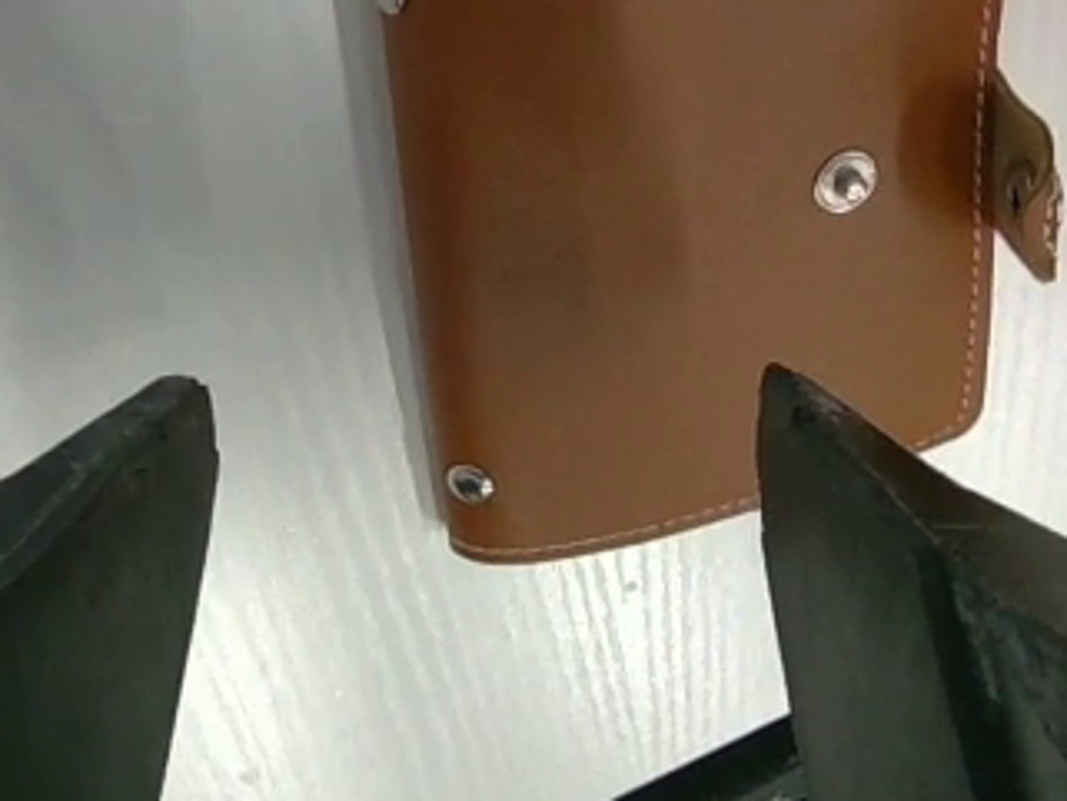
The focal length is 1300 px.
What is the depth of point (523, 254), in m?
0.164
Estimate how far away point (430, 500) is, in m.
0.193
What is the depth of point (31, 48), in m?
0.143
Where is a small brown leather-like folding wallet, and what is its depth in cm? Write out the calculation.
Position in the image: (706, 154)
Edge pixels: (405, 193), (995, 118)
Size in the image = √((995 − 405)² + (193 − 118)²) = 595 px
True size ≈ 7.9 cm
Depth = focal length × true size / size in the image = 1300 × 7.9 / 595 = 17.3 cm
